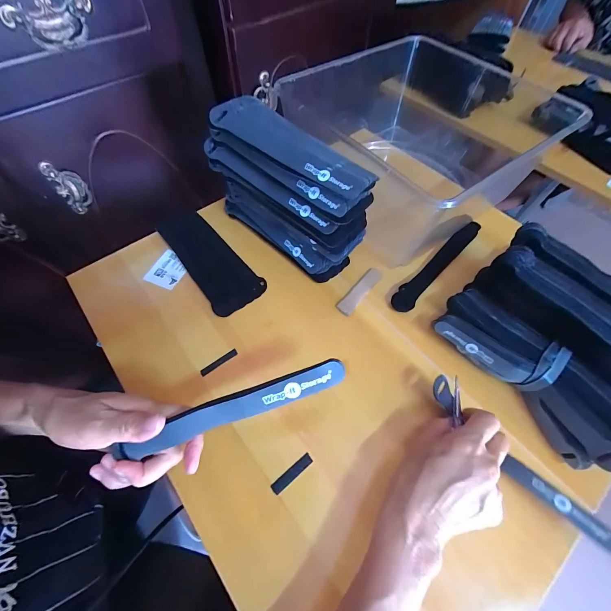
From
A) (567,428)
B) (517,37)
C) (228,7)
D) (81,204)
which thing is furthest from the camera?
(517,37)

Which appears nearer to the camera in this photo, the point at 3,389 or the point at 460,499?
the point at 460,499

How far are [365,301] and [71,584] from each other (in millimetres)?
382

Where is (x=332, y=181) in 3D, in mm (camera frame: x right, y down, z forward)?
(28, -129, 300)

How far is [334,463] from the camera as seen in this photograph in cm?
29.2

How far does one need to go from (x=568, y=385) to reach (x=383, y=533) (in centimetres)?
23.9

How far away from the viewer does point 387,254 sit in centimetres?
42.0

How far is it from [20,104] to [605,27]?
1.42m

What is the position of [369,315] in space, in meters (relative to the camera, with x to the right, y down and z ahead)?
(0.084, 0.013, 0.377)

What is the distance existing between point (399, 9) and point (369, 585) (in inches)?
62.98

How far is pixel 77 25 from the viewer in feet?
1.08

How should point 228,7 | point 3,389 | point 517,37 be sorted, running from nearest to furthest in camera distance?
point 3,389 → point 228,7 → point 517,37

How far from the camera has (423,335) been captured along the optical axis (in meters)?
0.36

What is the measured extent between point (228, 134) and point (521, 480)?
18.63 inches

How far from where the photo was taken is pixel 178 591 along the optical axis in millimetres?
267

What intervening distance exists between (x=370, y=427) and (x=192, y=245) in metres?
0.35

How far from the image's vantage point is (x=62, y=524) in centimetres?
24.0

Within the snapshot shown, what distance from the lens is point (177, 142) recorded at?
2.129 feet

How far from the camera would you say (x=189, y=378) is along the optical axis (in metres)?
0.33

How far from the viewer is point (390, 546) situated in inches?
8.51

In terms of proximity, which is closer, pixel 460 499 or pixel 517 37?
pixel 460 499

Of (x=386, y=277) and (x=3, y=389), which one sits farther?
(x=386, y=277)

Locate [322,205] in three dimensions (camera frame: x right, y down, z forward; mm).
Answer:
(19, -110, 315)
